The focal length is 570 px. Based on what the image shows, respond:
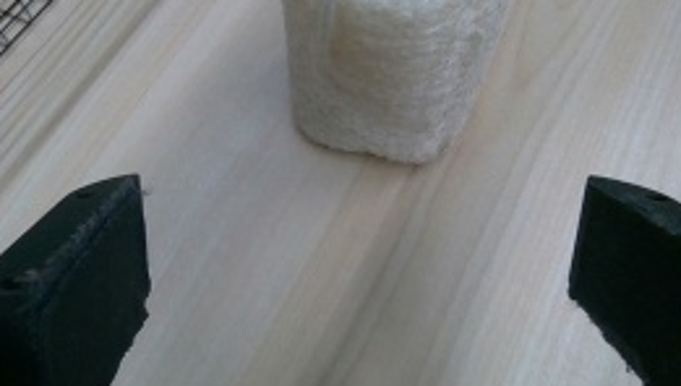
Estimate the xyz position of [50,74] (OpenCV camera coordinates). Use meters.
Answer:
(-0.109, -0.045, 0.205)

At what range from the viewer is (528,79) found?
213 mm

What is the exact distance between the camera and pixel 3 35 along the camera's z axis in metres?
0.211

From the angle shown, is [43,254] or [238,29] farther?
[238,29]

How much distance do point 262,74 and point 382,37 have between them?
9.1cm

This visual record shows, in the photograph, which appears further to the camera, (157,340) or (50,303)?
(157,340)

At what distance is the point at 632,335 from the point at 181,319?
0.428 feet

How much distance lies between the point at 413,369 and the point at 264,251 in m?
0.059

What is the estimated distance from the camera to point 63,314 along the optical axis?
6.8 cm

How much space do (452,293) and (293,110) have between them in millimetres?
79

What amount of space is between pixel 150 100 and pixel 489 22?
0.409ft

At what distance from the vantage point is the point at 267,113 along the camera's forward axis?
0.667 feet

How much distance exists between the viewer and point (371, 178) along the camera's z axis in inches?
7.73

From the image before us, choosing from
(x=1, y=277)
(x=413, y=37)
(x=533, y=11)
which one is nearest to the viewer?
(x=1, y=277)

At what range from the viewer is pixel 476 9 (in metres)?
0.130

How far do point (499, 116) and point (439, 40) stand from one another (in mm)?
84

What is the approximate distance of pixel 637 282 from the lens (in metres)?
0.086

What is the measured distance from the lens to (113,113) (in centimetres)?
20.1

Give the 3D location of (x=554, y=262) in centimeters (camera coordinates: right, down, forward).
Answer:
(6.9, 2.2, 18.8)

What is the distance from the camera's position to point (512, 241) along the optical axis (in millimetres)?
190

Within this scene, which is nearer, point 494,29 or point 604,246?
point 604,246

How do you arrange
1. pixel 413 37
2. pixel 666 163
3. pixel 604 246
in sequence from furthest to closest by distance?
pixel 666 163
pixel 413 37
pixel 604 246

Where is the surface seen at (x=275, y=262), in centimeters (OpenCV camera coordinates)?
(-2.1, 2.2, 18.5)
